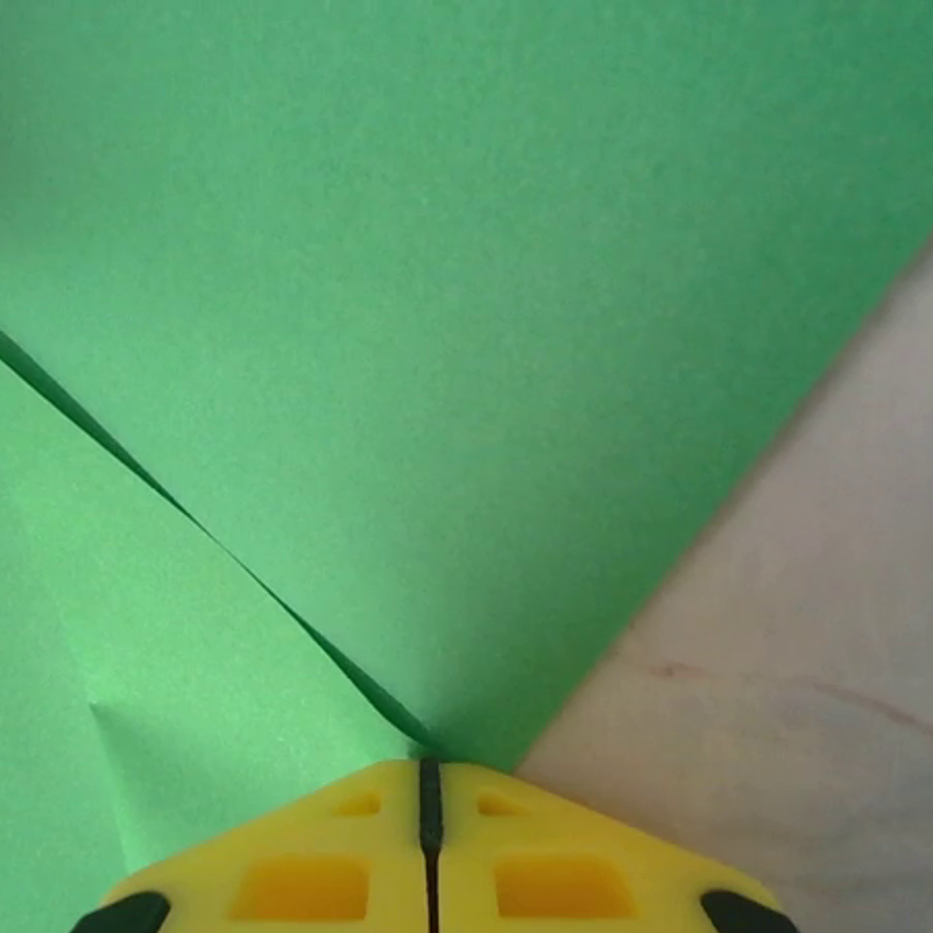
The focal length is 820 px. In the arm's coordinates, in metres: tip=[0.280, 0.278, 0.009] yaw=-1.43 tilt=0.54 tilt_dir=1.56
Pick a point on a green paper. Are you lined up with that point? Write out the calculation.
Green paper: pixel (452, 294)
Where the gripper would land: (437, 801)
Offset right in the picture ~ 0.002 m
Offset up in the picture ~ 0.057 m
Picture right, in the arm's axes = (cos(yaw), sin(yaw)) = (cos(-1.43), sin(-1.43)) = (0.140, -0.990)
Picture up, in the arm's axes = (-sin(yaw), cos(yaw)) = (0.990, 0.140)
Move = offset right * picture right + offset up * picture up = 0.002 * (0.140, -0.990) + 0.057 * (0.990, 0.140) = (0.057, 0.006) m
New position = tip + move = (0.280, 0.278) + (0.057, 0.006) = (0.337, 0.284) m
Length of the move = sqrt(0.057**2 + 0.006**2) = 0.057 m
Lined up (within 0.02 m)? 0.057 >= 0.02, so no
